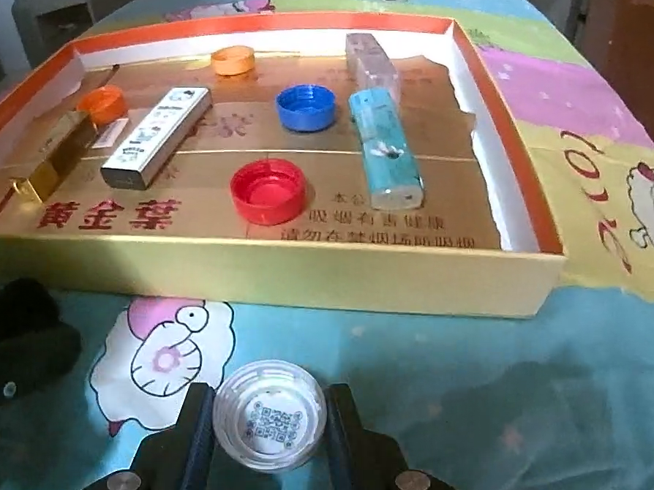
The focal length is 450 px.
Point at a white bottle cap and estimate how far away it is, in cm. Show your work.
Position in the image: (271, 406)
Opposite edges: (269, 360), (269, 472)
Span in pixels = 472 - 360 = 112 px
Real span: about 3.0 cm
Depth = focal length * real span / span in pixels = 450 * 3.0 / 112 = 12.1 cm
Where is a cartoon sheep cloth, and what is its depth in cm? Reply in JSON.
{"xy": [164, 344], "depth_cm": 15.2}
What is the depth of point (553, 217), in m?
0.129
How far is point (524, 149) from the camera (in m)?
0.155
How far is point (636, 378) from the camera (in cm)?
12.0
